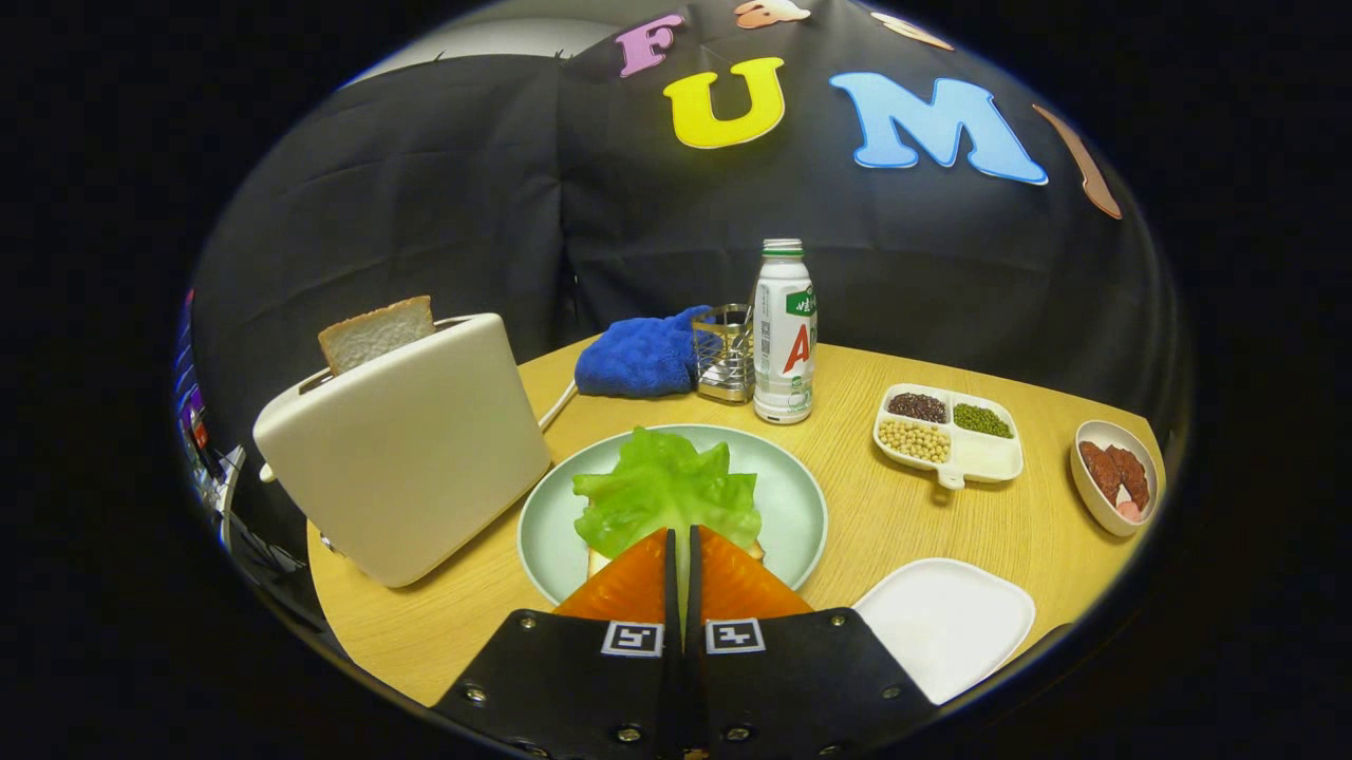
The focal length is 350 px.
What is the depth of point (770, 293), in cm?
30.2
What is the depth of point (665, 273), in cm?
79.9
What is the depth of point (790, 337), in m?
0.311
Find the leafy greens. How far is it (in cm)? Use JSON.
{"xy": [664, 491], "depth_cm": 16.7}
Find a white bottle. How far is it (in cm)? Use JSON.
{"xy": [785, 334], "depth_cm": 31.2}
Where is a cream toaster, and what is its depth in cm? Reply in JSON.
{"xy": [412, 454], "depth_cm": 16.0}
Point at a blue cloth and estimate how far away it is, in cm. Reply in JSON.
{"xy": [642, 357], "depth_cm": 41.2}
